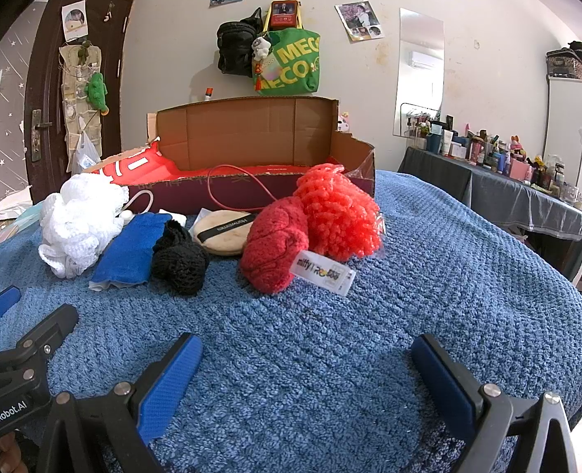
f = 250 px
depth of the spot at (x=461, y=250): 18.3 cm
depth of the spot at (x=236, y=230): 18.1 cm
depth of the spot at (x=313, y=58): 103.1 cm
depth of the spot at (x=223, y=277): 15.1 cm
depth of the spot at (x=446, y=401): 6.1 cm
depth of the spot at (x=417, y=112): 120.8 cm
